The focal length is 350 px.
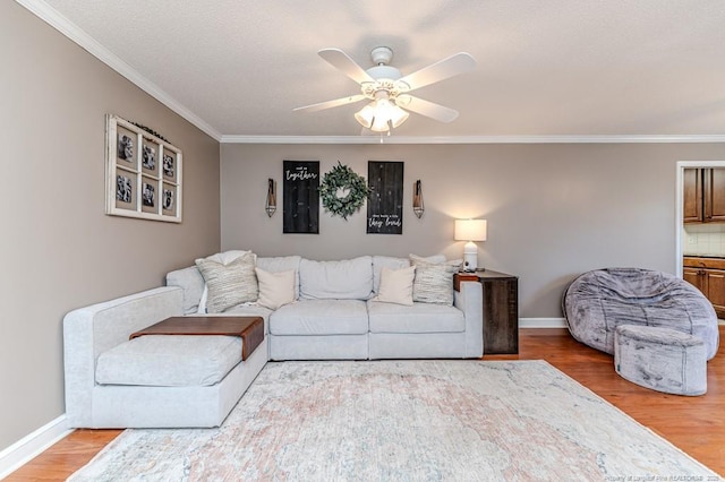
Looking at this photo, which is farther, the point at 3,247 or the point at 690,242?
the point at 690,242

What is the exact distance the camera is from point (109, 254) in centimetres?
253

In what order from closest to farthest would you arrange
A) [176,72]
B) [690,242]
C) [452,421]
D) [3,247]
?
[3,247]
[452,421]
[176,72]
[690,242]

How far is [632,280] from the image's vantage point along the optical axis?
394 centimetres

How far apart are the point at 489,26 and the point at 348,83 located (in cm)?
117

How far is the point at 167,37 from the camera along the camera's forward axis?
89.1 inches

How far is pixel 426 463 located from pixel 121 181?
2.76m

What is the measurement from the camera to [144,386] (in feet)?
6.95

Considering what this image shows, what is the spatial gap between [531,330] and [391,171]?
266 cm

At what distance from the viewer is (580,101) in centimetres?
328

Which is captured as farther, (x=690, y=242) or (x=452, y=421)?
(x=690, y=242)

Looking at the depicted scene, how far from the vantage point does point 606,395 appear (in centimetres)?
264

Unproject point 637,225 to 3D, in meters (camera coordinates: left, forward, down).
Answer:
(-3.49, 4.50, -0.19)

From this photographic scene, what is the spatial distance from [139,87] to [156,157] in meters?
0.56

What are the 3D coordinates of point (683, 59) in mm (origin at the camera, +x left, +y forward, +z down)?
(-2274, 2504, -1287)

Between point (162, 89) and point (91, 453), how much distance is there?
9.00ft

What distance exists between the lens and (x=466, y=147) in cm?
453

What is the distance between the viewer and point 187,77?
9.30 ft

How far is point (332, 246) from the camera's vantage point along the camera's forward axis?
4555 mm

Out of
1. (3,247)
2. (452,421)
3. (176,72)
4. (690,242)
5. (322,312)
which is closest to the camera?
(3,247)

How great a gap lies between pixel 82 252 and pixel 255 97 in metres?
1.87

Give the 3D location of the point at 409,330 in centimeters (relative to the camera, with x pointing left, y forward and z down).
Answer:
(-44, 331, 84)

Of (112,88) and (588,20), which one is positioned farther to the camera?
(112,88)
